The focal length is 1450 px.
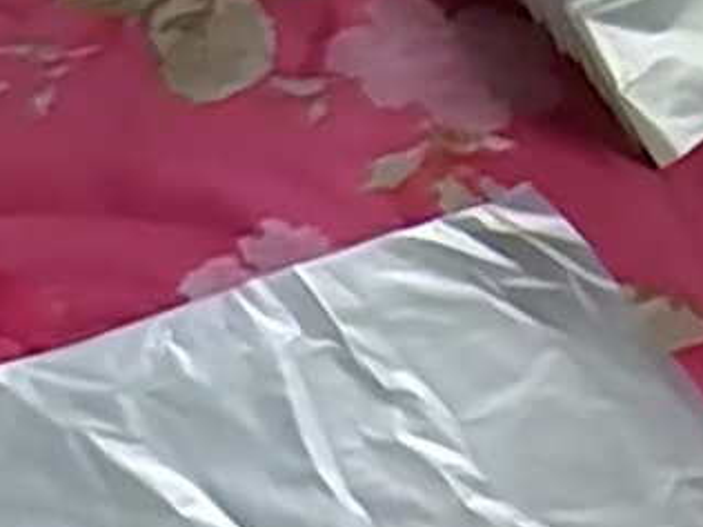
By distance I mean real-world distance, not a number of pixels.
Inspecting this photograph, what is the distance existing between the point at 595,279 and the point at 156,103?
16.9 cm

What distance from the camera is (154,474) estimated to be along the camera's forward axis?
0.413 m

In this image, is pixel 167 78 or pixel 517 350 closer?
pixel 517 350

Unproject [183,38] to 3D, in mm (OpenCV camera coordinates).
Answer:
(-63, -84, 539)

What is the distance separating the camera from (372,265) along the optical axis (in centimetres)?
47.1

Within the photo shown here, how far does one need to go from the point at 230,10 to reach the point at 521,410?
20.5cm

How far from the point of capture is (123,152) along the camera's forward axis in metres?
0.497

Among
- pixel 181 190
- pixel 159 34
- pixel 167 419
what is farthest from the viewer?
pixel 159 34

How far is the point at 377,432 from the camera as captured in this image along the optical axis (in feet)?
1.407

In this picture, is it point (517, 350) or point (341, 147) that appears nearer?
point (517, 350)

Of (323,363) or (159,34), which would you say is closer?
(323,363)

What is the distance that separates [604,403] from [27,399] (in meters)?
0.171

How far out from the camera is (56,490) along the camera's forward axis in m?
0.407

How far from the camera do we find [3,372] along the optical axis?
1.396ft

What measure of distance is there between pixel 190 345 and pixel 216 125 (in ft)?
0.336

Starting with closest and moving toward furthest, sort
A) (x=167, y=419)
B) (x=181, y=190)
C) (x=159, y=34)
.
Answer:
(x=167, y=419)
(x=181, y=190)
(x=159, y=34)

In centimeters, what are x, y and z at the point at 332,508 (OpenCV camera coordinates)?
(-0.5, 6.9, 41.3)

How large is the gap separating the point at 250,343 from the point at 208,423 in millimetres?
31

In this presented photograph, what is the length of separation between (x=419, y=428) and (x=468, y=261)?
0.068m

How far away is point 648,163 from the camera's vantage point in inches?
20.36

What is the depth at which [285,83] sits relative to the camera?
0.530 meters

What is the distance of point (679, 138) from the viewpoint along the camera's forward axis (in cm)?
51.3

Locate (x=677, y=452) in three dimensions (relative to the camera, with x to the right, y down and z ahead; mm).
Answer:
(95, 55, 432)
